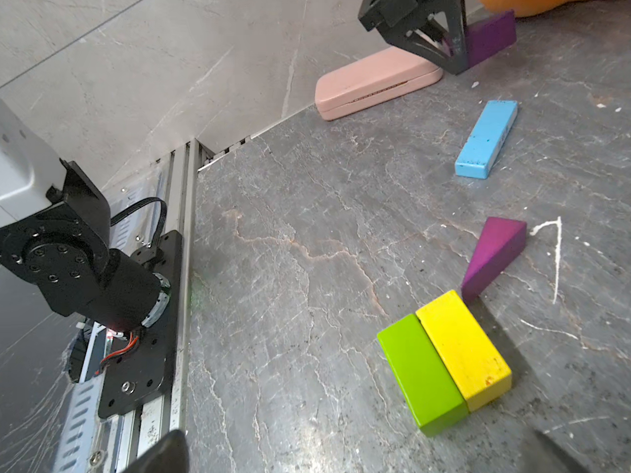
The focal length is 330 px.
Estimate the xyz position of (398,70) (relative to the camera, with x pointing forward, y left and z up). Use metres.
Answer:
(0.400, -0.101, 0.184)

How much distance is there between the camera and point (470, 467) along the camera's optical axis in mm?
173

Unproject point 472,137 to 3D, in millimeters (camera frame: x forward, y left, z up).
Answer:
(301, -148, 87)

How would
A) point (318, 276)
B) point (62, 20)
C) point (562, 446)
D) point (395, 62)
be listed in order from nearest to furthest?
1. point (562, 446)
2. point (318, 276)
3. point (395, 62)
4. point (62, 20)

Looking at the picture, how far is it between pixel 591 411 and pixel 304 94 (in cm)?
56.5

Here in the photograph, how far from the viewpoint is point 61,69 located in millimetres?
512

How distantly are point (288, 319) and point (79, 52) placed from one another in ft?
1.504

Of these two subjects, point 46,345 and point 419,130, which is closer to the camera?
point 419,130

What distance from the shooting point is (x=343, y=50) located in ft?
1.853

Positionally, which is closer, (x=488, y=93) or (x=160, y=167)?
(x=488, y=93)

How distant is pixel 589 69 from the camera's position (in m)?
0.302

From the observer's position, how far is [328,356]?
0.255 meters

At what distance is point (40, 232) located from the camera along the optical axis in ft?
0.903

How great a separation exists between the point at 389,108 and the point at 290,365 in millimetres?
306

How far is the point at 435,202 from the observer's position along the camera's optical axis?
0.295m

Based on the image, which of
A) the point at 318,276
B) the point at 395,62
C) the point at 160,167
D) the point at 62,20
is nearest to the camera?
the point at 318,276

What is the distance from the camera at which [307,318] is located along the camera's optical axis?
0.286 meters

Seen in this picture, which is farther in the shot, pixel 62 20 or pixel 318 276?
pixel 62 20

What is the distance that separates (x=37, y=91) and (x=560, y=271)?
2.162 feet

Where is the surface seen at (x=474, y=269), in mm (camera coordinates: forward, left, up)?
(210, -106, -21)

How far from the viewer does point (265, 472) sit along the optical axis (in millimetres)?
227

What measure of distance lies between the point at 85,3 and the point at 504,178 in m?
0.534

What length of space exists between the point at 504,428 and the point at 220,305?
264mm
